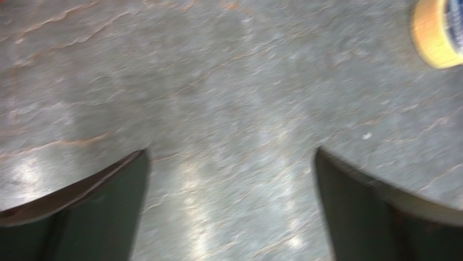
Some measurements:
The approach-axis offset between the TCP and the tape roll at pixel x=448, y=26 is 251 mm.
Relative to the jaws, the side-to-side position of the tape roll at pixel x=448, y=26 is 276 mm right.
